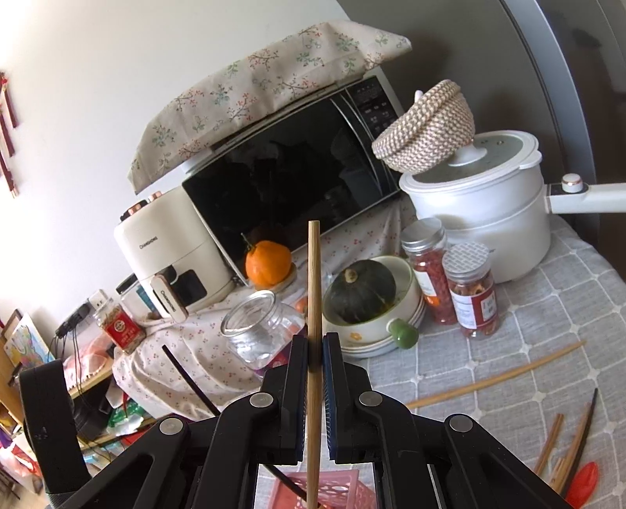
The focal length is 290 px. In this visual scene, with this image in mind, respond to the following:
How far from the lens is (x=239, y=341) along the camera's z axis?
13.58 inches

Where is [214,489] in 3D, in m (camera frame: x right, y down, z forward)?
(-0.017, 0.038, 0.036)

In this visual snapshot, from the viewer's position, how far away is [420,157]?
369 mm

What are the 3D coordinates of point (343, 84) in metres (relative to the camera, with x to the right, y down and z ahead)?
(0.056, -0.356, 0.500)

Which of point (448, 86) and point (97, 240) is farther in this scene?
point (97, 240)

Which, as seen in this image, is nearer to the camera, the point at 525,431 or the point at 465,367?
the point at 525,431

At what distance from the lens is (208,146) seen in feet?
1.544

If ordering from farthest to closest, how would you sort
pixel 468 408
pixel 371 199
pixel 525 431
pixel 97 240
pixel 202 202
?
pixel 97 240 → pixel 371 199 → pixel 202 202 → pixel 468 408 → pixel 525 431

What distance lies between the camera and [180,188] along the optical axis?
629mm

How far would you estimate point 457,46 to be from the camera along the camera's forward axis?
42.7 centimetres

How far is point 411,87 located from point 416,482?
0.866 metres

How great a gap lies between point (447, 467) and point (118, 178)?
1016mm

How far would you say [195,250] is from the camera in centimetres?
63.6

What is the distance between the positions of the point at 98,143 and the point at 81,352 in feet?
2.376

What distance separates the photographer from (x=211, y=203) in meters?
0.534

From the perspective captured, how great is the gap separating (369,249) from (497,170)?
0.389 metres

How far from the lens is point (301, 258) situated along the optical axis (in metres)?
0.611

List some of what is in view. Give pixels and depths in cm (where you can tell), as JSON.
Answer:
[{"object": "pink holder", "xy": [333, 490], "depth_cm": 20.3}, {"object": "red spoon", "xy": [583, 480]}, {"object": "bamboo chopstick", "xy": [314, 282]}]
